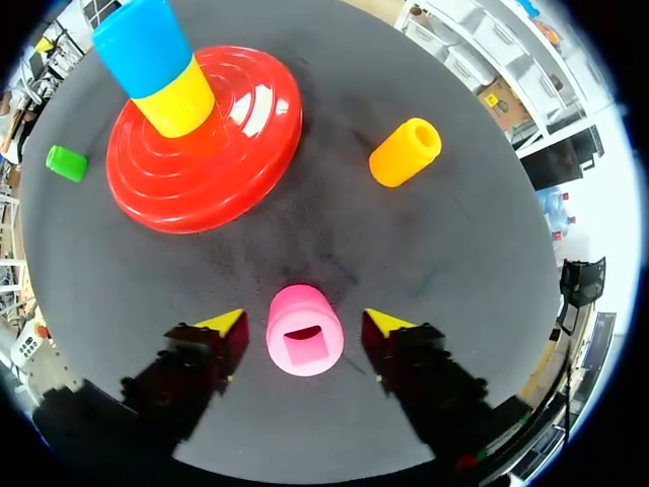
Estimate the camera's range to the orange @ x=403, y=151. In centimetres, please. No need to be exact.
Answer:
11cm
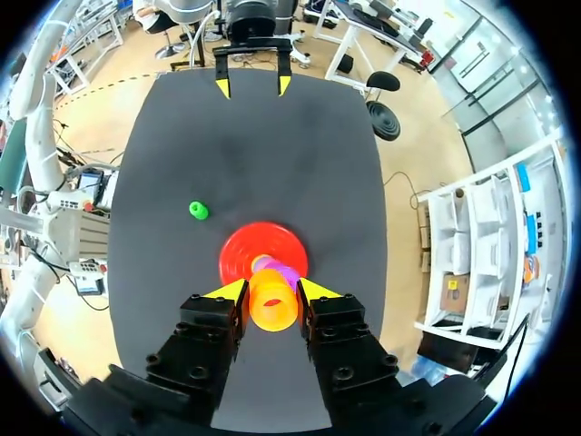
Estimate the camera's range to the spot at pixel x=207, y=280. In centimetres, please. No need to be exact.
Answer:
34cm
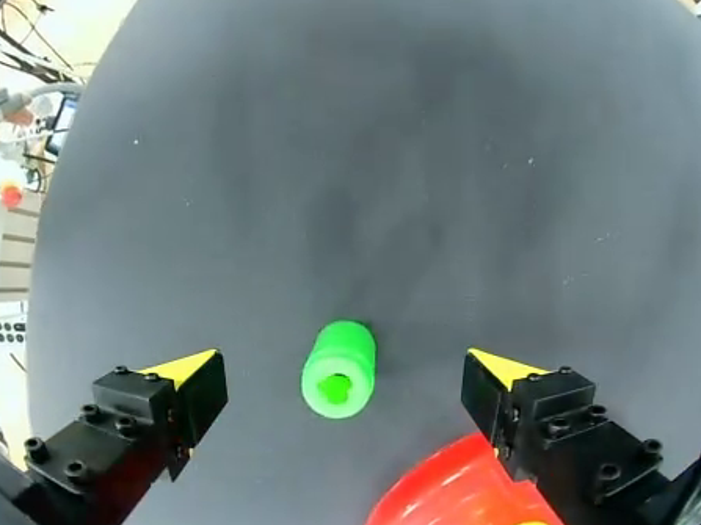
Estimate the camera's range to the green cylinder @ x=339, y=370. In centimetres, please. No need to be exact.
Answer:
10cm
